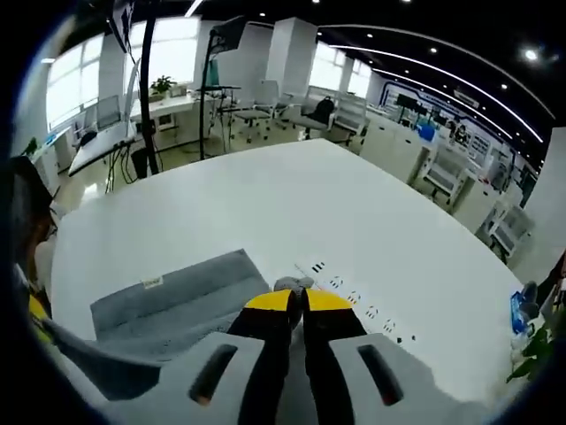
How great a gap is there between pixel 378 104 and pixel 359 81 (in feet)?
4.033

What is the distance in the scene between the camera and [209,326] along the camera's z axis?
20.3 cm

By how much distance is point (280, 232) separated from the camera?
0.374 m

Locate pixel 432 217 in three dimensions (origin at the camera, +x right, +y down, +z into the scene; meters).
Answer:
(0.493, 0.040, 0.515)

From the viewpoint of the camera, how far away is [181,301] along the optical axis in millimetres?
220

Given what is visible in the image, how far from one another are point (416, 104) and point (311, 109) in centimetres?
406.7

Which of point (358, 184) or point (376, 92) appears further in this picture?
point (376, 92)

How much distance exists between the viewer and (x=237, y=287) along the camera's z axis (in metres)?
0.264

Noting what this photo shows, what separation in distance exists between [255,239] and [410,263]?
1.150ft

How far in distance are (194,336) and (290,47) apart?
15.794 feet

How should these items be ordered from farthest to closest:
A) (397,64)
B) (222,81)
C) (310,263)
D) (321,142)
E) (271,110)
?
(397,64)
(222,81)
(271,110)
(321,142)
(310,263)

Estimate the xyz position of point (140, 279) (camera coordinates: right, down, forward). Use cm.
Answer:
(-26.1, 12.7, 22.1)

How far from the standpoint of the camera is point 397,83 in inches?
193.97

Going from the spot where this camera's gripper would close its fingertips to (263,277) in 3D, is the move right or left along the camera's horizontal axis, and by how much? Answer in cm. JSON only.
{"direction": "left", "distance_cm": 5.8}

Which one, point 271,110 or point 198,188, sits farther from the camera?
point 271,110

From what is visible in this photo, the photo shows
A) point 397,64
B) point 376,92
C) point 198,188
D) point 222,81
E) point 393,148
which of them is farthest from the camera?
point 376,92

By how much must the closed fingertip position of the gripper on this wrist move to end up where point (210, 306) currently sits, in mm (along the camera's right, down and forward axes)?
(-132, 95, 100)

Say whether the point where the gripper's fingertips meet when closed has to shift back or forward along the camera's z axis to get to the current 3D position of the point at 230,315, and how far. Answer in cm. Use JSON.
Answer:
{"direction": "forward", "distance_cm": 9.7}

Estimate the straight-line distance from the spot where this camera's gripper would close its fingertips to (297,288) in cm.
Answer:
1.0

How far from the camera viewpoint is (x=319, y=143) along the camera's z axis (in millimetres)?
849

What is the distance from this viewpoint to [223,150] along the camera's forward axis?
2351mm

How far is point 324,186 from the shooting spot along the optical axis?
1.779 ft

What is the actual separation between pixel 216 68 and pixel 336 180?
1.476 m

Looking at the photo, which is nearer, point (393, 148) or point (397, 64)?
point (393, 148)

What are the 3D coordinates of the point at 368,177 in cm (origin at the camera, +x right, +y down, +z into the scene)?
(28.7, -10.6, 64.8)

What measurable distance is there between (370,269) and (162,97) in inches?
118.86

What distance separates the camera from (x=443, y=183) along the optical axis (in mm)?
1746
